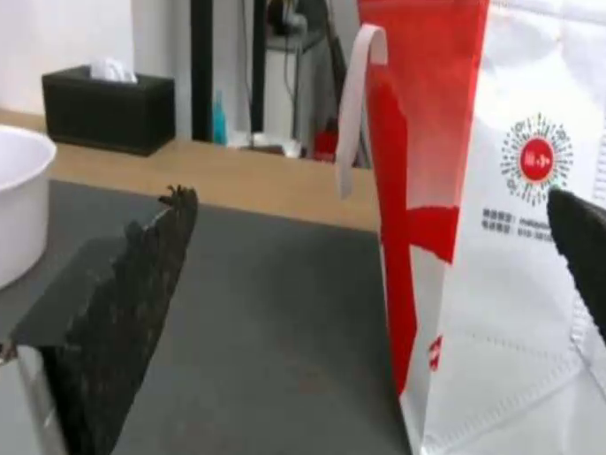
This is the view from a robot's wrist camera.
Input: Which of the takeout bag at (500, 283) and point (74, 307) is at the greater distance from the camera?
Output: The takeout bag at (500, 283).
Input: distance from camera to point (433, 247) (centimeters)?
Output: About 30.6 centimeters.
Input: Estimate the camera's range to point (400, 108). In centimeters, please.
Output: About 32.3 centimeters.
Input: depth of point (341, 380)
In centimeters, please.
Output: About 40.9 centimeters.
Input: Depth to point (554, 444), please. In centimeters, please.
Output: About 30.7 centimeters.
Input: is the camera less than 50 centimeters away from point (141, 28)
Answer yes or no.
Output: No.
